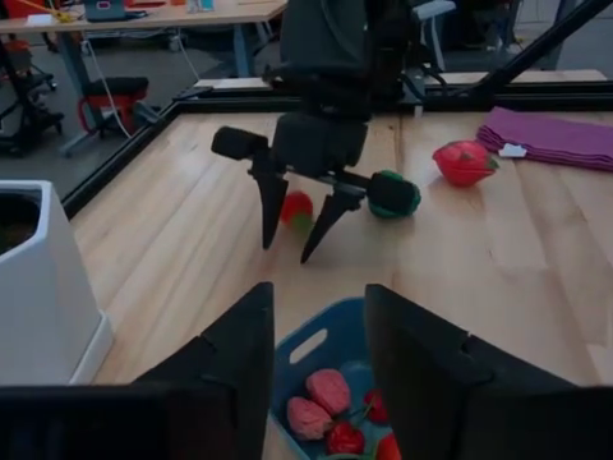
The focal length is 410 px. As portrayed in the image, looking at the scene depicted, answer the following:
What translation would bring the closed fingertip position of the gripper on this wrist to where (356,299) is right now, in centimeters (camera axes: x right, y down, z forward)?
(3.0, 2.6, 16.8)

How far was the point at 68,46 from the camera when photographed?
256.4 centimetres

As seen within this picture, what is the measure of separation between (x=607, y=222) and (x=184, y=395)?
492mm

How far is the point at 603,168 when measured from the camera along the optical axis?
19.58 inches

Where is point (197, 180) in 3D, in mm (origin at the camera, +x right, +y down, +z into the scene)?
(-146, -65, 544)

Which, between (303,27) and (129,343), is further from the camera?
(129,343)

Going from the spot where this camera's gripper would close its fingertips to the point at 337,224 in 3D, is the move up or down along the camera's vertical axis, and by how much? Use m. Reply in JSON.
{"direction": "up", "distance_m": 0.026}

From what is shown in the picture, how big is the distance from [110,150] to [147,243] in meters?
2.441

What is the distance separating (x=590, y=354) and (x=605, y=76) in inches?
23.32

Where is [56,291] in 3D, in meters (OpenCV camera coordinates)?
(-0.160, 0.040, 0.254)

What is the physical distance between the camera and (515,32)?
10.961ft

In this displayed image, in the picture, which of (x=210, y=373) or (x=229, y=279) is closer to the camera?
(x=210, y=373)

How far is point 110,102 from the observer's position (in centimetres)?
260.5

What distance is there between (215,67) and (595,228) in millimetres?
3115

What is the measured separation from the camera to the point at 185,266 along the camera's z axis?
1.343 ft

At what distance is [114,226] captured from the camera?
474 millimetres

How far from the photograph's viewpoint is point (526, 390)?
0.190 feet

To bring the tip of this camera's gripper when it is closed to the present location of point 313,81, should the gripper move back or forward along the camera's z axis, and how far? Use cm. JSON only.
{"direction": "forward", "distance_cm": 19.9}

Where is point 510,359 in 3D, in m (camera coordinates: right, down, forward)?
(0.033, 0.021, 0.068)

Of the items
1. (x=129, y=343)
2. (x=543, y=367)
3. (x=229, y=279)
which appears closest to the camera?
(x=543, y=367)

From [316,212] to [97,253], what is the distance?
0.244 metres

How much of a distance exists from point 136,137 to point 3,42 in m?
2.761

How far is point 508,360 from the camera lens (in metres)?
0.068

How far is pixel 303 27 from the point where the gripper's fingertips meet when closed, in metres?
0.239

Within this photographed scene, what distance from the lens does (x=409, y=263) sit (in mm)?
393

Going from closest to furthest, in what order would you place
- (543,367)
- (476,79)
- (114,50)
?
(543,367) → (476,79) → (114,50)

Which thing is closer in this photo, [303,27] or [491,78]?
[303,27]
